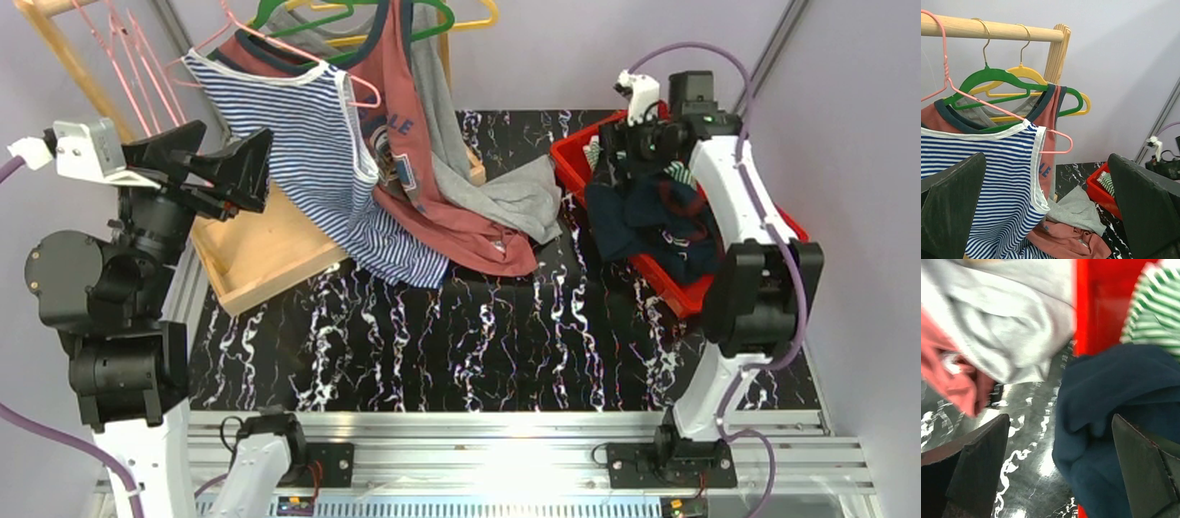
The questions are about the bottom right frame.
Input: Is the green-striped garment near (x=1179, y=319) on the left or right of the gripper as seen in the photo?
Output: right
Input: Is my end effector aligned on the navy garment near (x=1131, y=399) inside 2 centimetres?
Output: No.
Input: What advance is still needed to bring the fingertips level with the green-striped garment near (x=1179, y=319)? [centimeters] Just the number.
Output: 10.7
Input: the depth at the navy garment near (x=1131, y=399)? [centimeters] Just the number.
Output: 16.0
